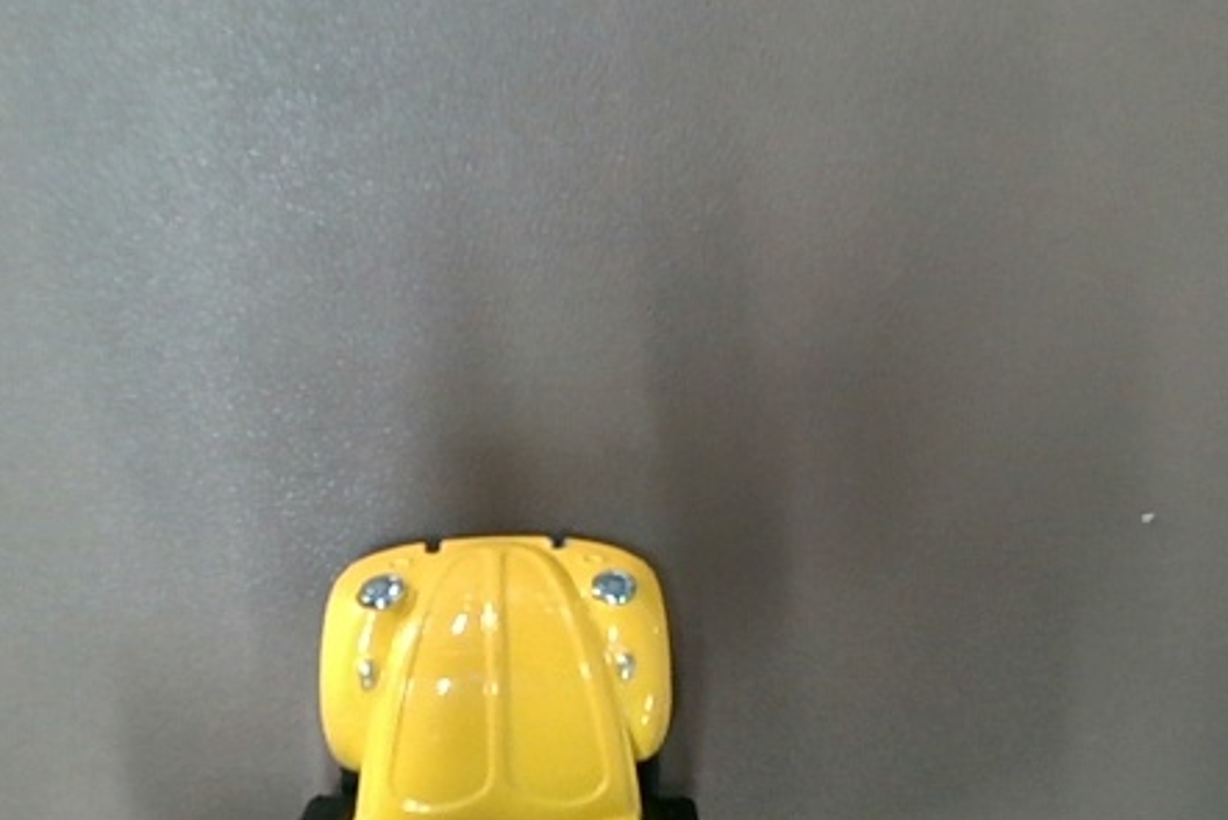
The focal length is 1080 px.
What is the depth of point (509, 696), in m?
0.128
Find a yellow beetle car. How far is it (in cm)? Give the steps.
Position in the image: (493, 668)
Edge pixels: (357, 818), (637, 818)
Size in pixels = 637 - 357 = 280 px
True size ≈ 3.3 cm
Depth = focal length × true size / size in pixels = 1080 × 3.3 / 280 = 12.7 cm
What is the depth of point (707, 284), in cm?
15.3
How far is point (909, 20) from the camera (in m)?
0.150
